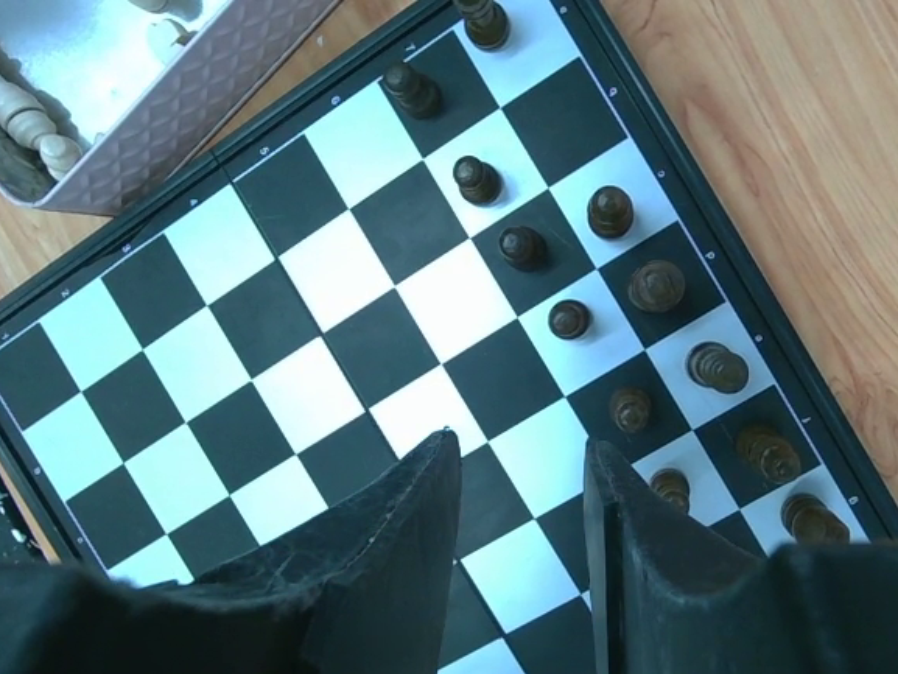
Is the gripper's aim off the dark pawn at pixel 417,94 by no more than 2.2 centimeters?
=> no
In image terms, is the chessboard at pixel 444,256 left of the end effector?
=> yes
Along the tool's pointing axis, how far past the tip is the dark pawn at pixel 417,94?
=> about 14.9 centimeters
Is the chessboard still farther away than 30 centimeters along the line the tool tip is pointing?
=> no
